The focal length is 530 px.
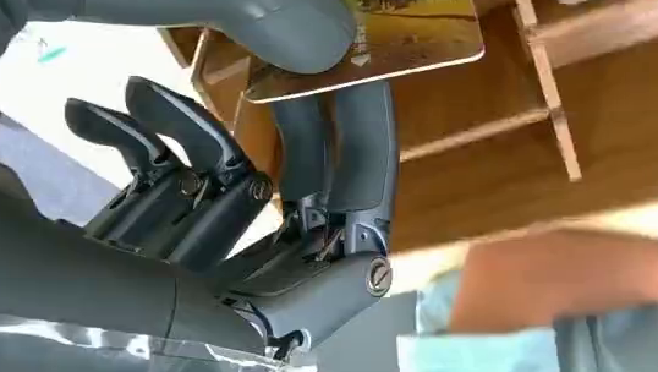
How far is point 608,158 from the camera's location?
16.4 centimetres

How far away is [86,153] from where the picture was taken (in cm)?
35.7

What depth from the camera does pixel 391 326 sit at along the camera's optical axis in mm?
1076

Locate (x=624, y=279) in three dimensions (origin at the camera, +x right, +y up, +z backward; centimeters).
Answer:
(25.8, -8.2, -45.6)

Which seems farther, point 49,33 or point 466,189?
point 49,33

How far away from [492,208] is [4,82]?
256 millimetres

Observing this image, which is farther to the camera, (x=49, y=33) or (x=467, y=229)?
(x=49, y=33)

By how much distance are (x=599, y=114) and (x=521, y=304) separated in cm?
29.9

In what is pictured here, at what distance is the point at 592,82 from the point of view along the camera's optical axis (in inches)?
7.16

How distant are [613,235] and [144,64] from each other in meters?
0.412

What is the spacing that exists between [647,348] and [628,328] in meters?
0.022

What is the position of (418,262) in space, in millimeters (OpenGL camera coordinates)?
(89, -75, -522)

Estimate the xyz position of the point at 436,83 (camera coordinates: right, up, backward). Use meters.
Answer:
(0.036, 0.034, -0.174)

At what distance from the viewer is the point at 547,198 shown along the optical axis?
16.7cm

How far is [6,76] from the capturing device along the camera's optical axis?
0.275m

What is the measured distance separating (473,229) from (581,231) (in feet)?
1.107

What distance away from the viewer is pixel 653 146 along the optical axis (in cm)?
16.0

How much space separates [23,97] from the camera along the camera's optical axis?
11.52 inches

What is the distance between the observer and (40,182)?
166.2 centimetres

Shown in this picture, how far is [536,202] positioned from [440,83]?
49mm
